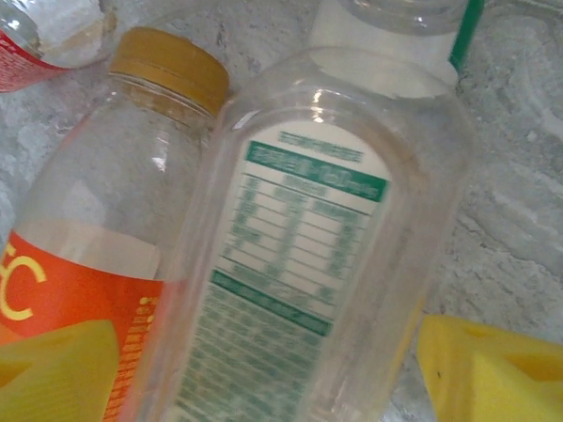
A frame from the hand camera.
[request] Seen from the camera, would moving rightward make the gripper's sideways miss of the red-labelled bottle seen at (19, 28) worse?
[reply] Yes
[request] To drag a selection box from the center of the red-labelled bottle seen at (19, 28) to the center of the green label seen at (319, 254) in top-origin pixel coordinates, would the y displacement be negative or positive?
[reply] Positive
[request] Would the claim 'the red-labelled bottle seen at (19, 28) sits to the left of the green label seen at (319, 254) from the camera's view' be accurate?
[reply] Yes
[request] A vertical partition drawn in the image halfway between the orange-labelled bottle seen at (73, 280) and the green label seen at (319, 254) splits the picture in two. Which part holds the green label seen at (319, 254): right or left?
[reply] Right
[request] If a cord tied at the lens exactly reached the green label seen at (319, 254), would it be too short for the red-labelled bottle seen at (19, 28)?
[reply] Yes
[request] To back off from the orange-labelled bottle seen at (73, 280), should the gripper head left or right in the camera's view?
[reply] Right
